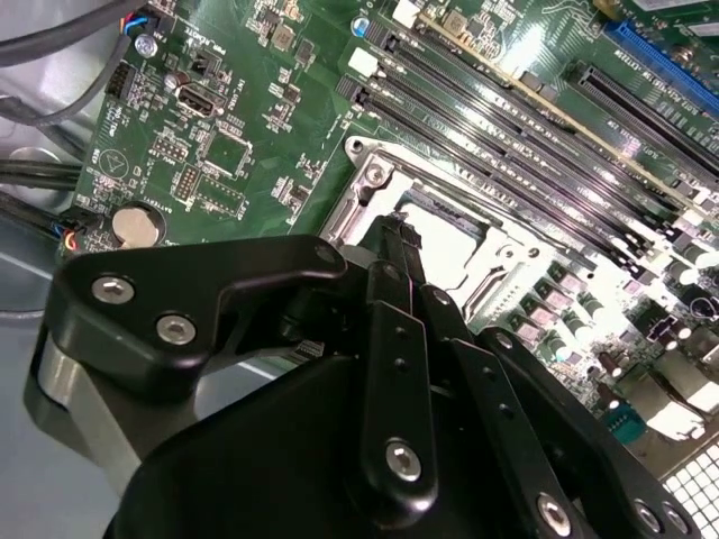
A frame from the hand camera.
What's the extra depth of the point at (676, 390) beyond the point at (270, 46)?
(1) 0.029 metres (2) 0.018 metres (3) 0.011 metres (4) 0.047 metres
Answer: (4)
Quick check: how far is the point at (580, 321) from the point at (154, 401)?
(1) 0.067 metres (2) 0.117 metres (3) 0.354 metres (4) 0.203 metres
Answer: (4)
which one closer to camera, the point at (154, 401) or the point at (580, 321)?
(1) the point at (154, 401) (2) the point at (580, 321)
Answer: (1)
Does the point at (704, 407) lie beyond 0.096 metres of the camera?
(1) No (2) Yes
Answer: (2)
